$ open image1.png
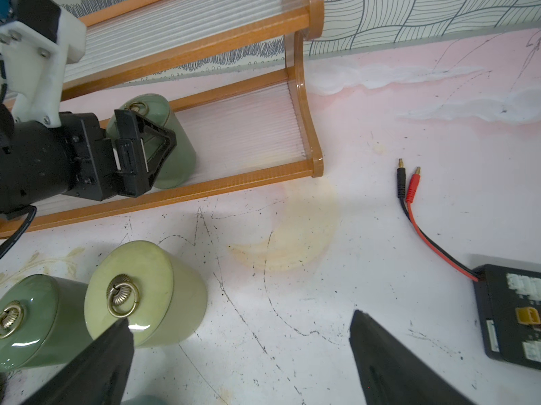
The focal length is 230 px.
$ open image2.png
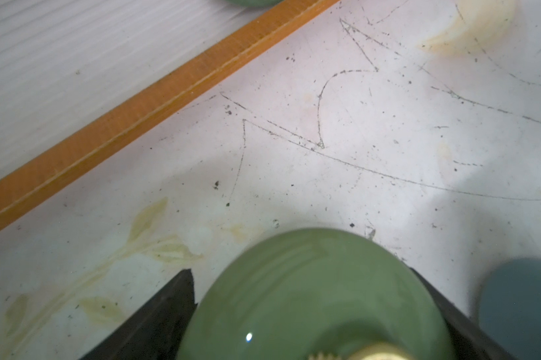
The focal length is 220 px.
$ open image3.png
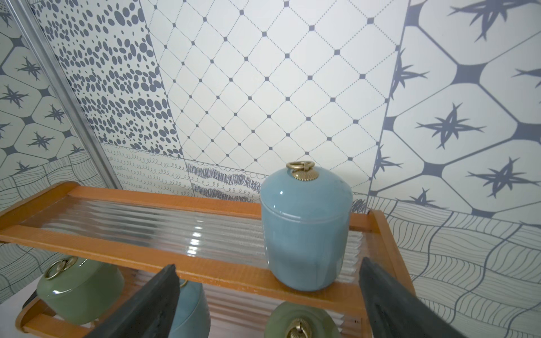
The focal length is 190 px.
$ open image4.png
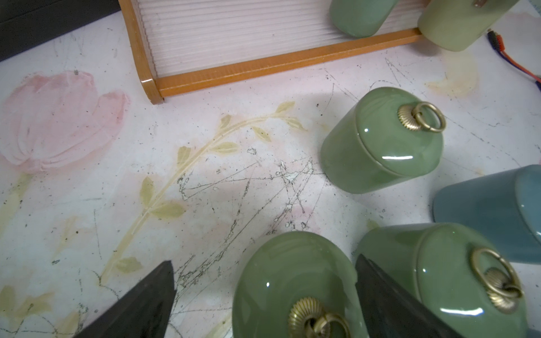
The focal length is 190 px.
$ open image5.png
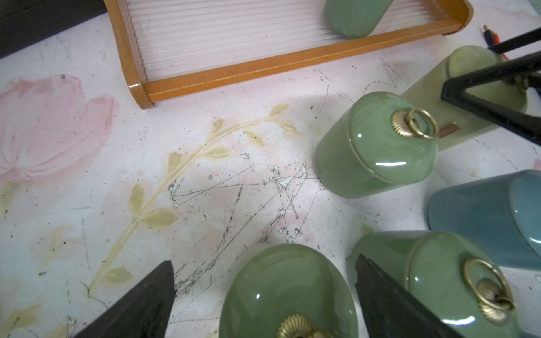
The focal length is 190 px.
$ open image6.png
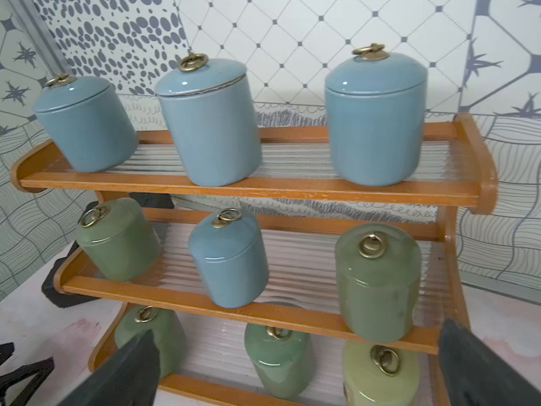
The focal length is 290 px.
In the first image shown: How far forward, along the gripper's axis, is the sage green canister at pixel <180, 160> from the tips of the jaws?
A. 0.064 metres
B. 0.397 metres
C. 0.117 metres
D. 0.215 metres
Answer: D.
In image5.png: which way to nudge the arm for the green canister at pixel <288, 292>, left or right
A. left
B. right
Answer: B.
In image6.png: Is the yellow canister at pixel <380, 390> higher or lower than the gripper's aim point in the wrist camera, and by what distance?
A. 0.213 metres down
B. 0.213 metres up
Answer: A.
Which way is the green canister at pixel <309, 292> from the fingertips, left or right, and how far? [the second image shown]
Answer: 0.003 metres to the right
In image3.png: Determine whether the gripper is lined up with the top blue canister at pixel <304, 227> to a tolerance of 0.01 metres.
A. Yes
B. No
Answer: B.
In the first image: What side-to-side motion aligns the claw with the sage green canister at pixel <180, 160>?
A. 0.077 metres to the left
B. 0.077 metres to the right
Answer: A.
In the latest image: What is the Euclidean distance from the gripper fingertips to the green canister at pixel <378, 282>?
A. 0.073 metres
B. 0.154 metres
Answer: B.
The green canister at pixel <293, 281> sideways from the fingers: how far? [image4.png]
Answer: 0.013 metres to the right
